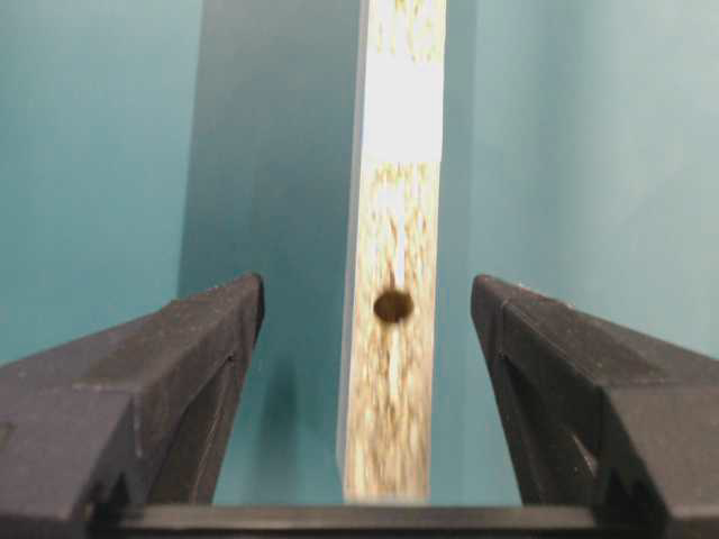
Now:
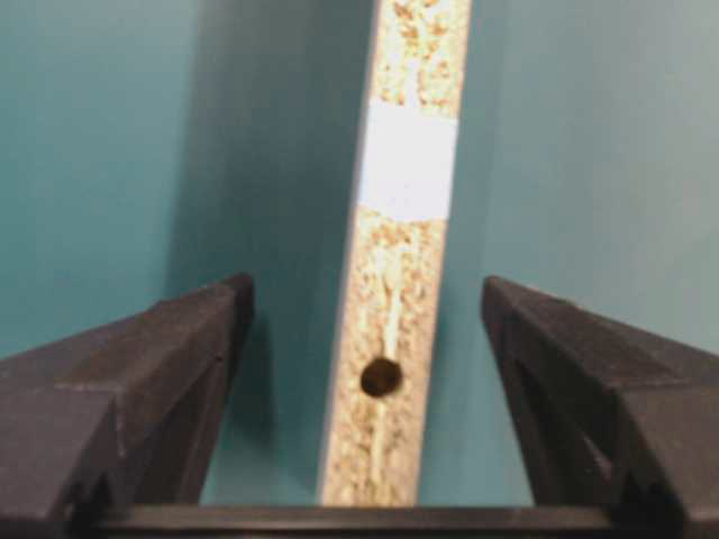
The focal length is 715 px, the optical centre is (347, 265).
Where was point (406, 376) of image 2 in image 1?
[415, 304]
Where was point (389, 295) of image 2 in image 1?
[394, 231]
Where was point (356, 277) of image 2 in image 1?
[364, 216]
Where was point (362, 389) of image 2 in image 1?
[376, 316]
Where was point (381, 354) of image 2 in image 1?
[391, 284]
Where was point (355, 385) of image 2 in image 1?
[370, 314]
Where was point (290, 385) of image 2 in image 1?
[304, 343]
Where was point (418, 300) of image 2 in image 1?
[420, 234]
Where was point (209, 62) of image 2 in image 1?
[211, 47]
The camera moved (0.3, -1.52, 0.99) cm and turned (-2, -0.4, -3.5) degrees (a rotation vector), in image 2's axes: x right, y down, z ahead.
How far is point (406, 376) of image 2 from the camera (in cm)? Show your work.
Same point in image 1: (415, 304)
Lens distortion: small
Without the rotation = (415, 304) rotated by (2, 0.4, 3.5) degrees = (418, 283)
Disparity in y = 283 - 376 = -93 px
Pixels from centre = 283 - 265 = 18 px
Depth = (focal length × move down - pixels from centre × move ahead) / disparity = (715 × (-1.52) - 18 × 0.99) / (-93) = (-1086.8 - 17.82) / (-93) = -1104.62 / (-93) = 11.9 cm
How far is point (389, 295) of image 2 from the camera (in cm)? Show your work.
Same point in image 1: (394, 231)
Lens distortion: small
Without the rotation = (394, 231) rotated by (2, 0.4, 3.5) degrees = (402, 209)
Disparity in y = 209 - 295 = -86 px
Pixels from centre = 209 - 265 = -56 px
Depth = (focal length × move down - pixels from centre × move ahead) / disparity = (715 × (-1.52) - (-56) × 0.99) / (-86) = (-1086.8 - (-55.44)) / (-86) = -1031.36 / (-86) = 12.0 cm
